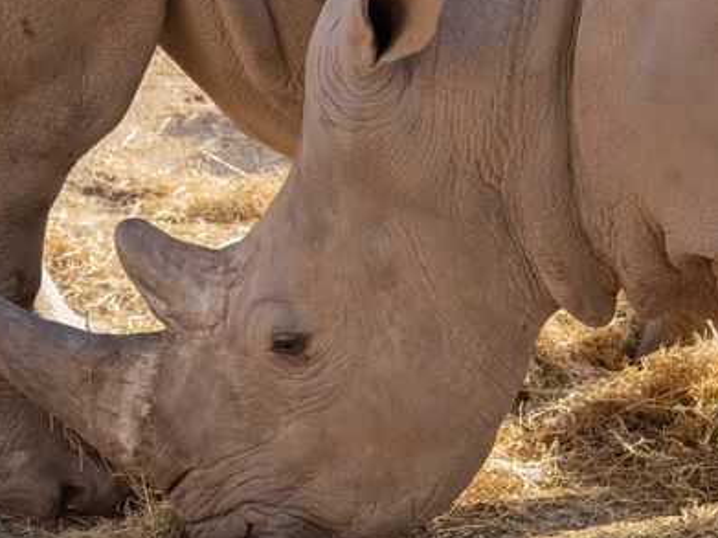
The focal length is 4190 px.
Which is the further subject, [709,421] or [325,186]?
[709,421]

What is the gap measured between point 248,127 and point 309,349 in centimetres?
253

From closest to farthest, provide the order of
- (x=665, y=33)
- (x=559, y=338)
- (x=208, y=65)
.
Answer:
(x=665, y=33) < (x=208, y=65) < (x=559, y=338)

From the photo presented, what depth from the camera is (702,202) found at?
8246 millimetres

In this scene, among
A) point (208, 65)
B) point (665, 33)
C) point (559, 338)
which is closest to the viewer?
point (665, 33)

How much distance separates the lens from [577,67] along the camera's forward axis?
8.60m

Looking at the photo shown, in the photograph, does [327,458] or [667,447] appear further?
[667,447]

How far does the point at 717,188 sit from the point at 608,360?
527 centimetres

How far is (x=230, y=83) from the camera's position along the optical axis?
11380 millimetres

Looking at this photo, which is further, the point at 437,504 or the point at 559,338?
the point at 559,338

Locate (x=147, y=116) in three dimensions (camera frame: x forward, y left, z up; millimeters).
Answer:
(18474, 932, 673)

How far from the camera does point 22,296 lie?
11279 millimetres

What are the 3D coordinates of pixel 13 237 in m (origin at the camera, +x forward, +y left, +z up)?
(11.06, 0.91, 0.08)

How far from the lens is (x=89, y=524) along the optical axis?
11140mm

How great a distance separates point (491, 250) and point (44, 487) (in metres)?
2.44

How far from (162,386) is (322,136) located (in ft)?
3.30

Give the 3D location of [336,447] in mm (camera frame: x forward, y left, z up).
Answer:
(9449, 50, -402)

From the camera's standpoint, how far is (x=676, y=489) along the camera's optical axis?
11.7 m

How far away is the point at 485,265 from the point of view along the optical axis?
29.8 ft

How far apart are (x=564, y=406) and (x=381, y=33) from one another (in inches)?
163

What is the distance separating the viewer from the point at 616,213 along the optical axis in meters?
8.67

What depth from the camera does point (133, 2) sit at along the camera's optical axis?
10615 mm

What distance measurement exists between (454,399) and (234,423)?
0.60 meters
